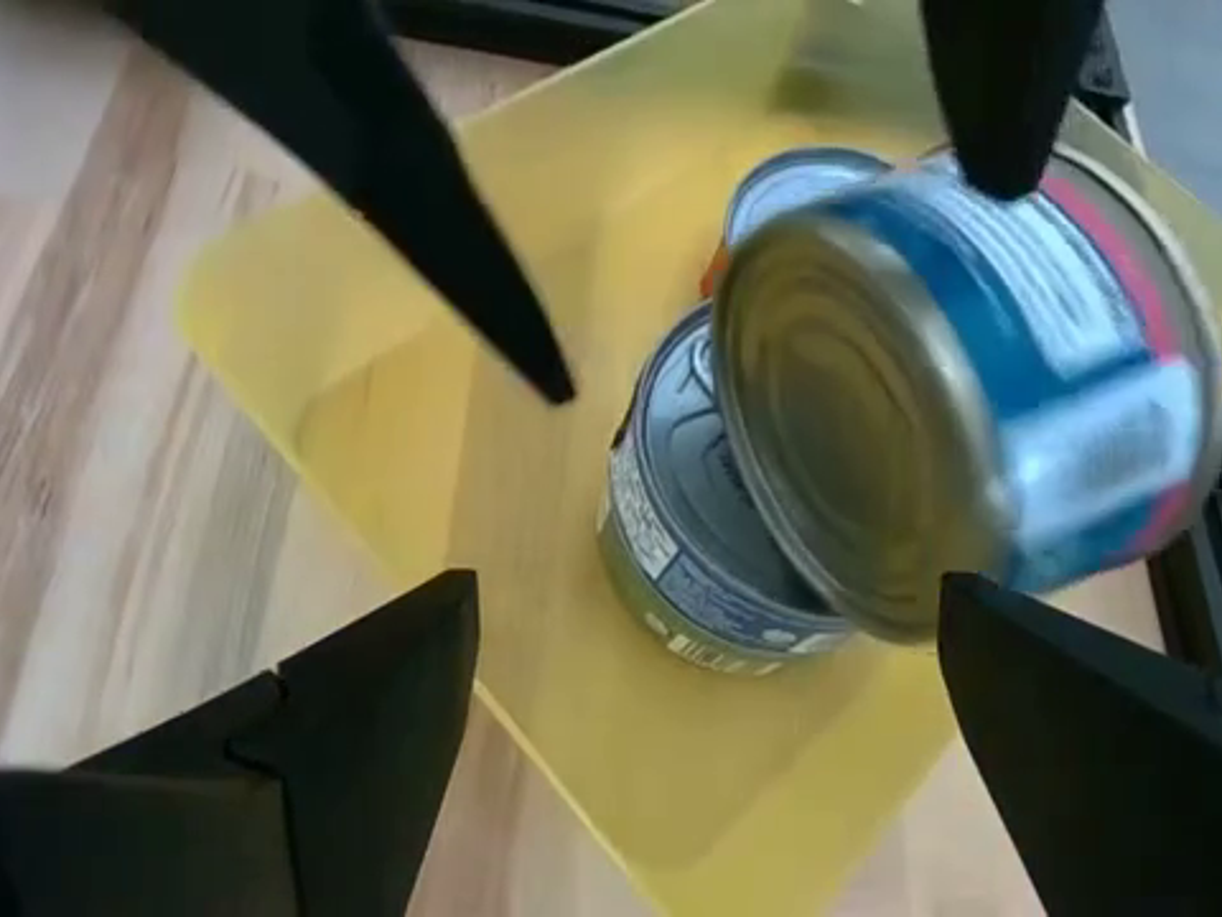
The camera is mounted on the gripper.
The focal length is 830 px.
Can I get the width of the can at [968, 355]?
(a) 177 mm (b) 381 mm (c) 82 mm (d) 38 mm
c
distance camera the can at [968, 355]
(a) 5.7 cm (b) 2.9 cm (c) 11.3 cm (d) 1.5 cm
c
